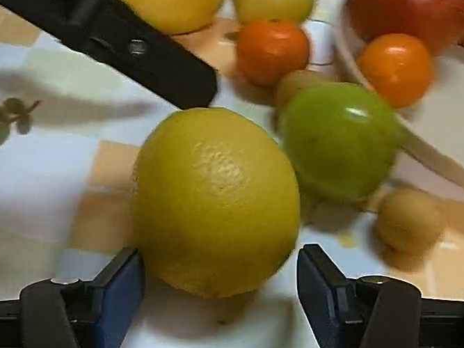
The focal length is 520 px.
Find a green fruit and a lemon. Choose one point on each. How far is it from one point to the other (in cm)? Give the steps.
Green fruit: pixel (339, 133), depth ~ 18.5 cm
Lemon: pixel (216, 193), depth ~ 12.7 cm
Difference in the image plane ~ 4.7 cm
Depth difference = 18.5 - 12.7 = 5.8 cm
Total distance = sqrt(difference in the image plane**2 + depth difference**2) = sqrt(4.7**2 + 5.8**2) = 7.5 cm
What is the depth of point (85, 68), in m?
0.251
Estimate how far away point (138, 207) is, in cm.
13.5
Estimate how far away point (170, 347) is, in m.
0.157
